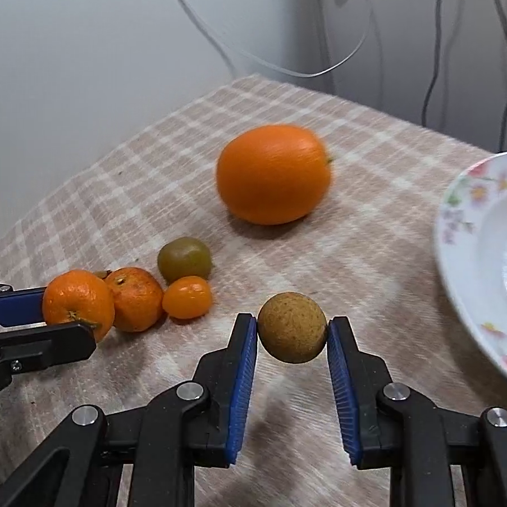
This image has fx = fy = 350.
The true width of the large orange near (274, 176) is 2.8 inches.
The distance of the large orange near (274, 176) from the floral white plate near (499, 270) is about 5.4 inches.
